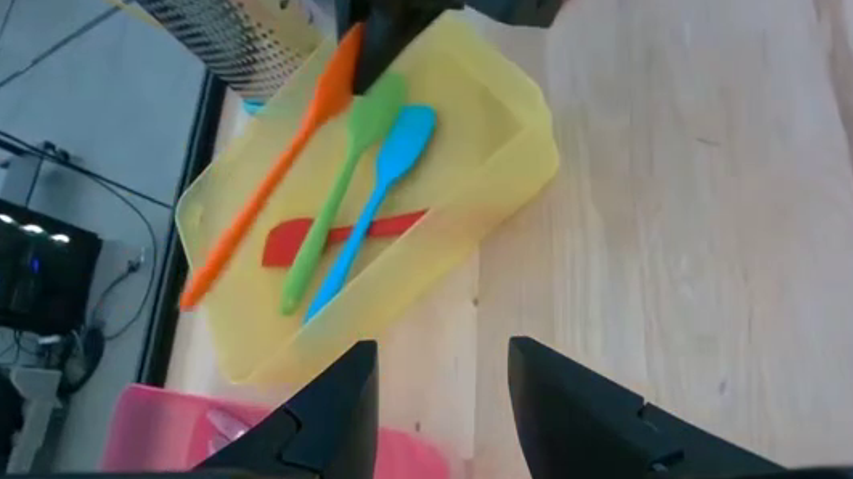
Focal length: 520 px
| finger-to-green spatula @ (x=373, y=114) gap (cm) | 31.6 |
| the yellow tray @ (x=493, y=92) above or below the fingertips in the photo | above |
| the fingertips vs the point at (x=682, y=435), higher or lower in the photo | higher |
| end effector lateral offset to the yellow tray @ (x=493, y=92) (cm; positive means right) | 6.1 |
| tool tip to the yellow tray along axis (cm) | 28.7 |
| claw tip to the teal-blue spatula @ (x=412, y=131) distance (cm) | 29.9 |
